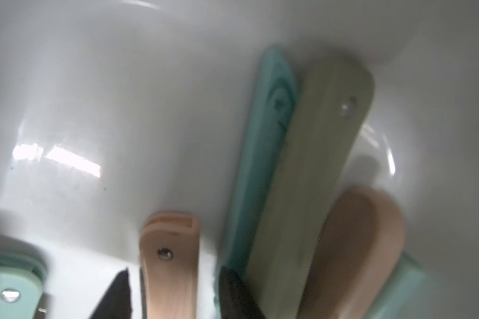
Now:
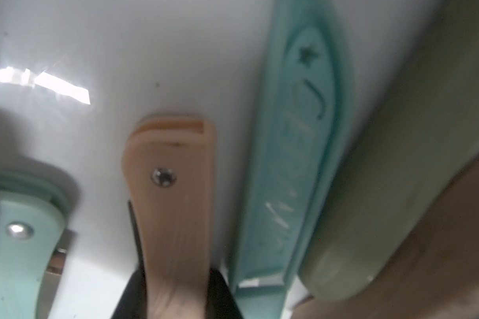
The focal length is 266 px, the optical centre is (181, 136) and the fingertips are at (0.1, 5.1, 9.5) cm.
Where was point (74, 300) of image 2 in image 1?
out of view
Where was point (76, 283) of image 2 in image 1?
out of view
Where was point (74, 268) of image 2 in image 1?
out of view
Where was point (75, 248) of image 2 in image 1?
[51, 308]
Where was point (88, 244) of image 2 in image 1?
[61, 304]
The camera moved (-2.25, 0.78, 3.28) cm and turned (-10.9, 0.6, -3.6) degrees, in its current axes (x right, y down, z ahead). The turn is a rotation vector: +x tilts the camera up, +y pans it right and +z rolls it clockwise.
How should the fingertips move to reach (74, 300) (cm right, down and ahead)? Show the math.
Match in image 1: out of view, so can't triangulate
Estimated depth ≈ 9.2 cm
Right of the camera ≈ -3.7 cm
Down from the camera ≈ 5.3 cm
Offset = (right, down, depth) − fingertips = (-3.7, 5.3, 9.2) − (0.1, 5.1, 9.5) = (-3.8, 0.2, -0.3) cm
Between the fingers? maybe
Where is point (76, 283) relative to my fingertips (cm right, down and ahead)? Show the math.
Match in image 1: out of view, so can't triangulate
Estimated depth ≈ 8.7 cm
Right of the camera ≈ -3.4 cm
Down from the camera ≈ 4.5 cm
Offset = (right, down, depth) − fingertips = (-3.4, 4.5, 8.7) − (0.1, 5.1, 9.5) = (-3.5, -0.6, -0.8) cm
Between the fingers? maybe
